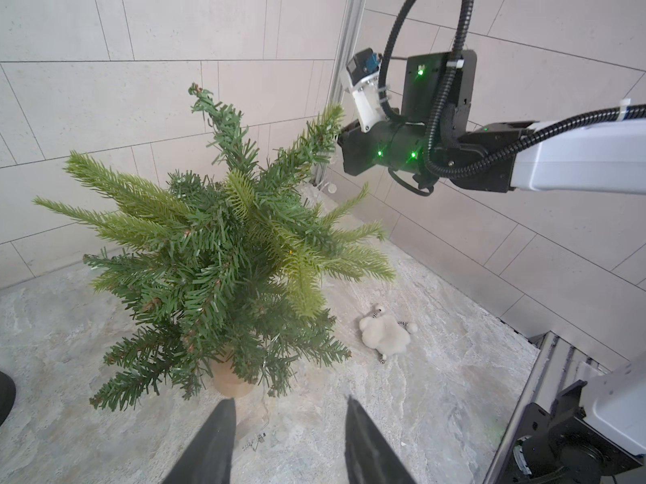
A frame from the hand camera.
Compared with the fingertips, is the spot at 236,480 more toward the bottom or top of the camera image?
Bottom.

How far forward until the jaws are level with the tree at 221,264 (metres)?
0.132m.

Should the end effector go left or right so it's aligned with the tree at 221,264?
Left.

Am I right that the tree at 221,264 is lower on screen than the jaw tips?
No.

